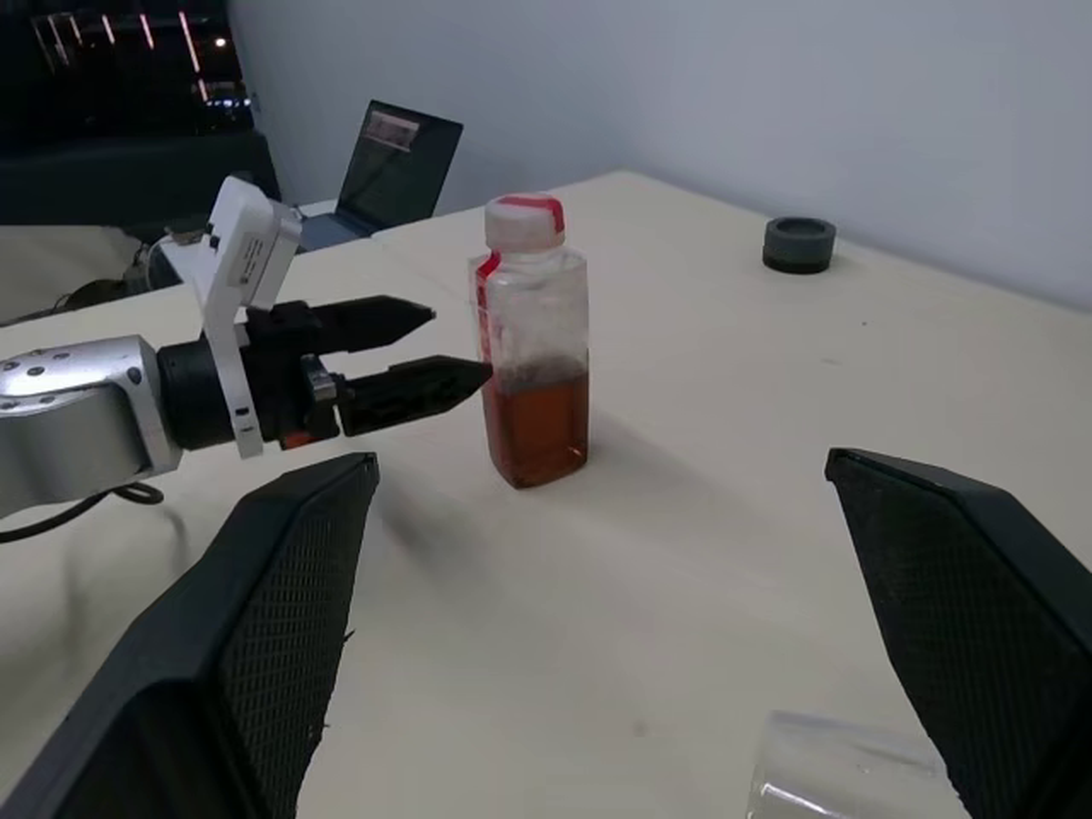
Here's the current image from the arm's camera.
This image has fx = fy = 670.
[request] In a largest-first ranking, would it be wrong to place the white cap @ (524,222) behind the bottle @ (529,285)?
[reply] No
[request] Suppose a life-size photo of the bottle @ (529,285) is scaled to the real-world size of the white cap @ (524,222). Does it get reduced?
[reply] Yes
